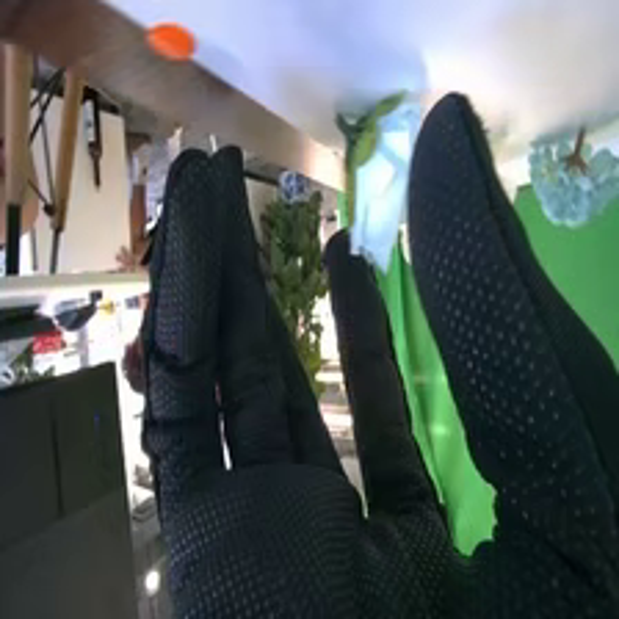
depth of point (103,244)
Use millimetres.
1911 millimetres
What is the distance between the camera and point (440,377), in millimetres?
1207 millimetres
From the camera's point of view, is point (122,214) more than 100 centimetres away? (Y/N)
Y
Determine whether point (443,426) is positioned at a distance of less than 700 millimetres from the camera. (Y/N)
N
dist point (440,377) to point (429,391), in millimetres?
52 millimetres
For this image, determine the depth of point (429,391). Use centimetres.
122.3 centimetres
